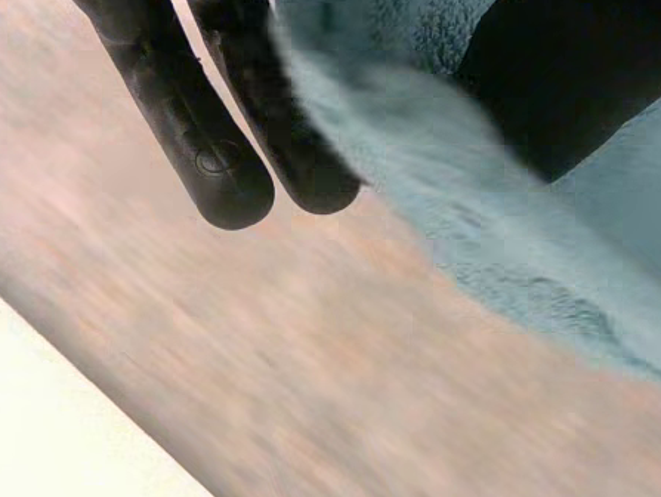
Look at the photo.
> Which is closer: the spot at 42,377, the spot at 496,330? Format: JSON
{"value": "spot at 496,330"}
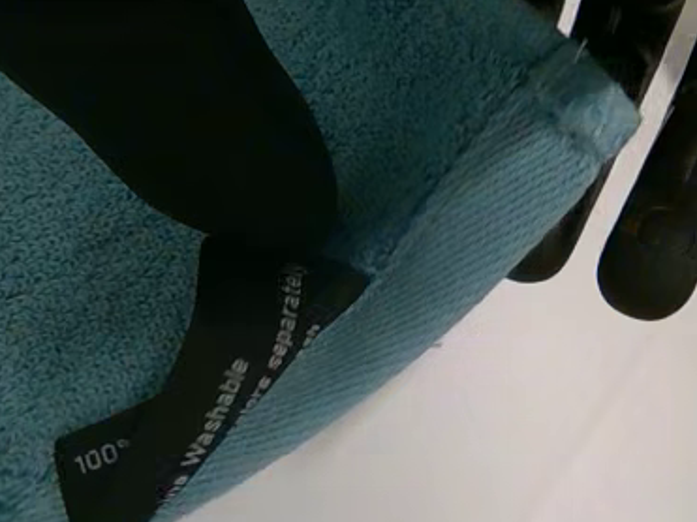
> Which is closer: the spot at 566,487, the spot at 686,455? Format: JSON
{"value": "spot at 566,487"}
